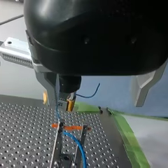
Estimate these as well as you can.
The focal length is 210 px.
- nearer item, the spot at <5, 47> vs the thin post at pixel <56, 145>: The thin post at pixel <56, 145>.
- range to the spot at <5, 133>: 18 inches.
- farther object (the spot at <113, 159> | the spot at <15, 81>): The spot at <15, 81>.
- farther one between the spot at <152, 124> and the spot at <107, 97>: The spot at <107, 97>.
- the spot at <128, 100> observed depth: 34 inches.
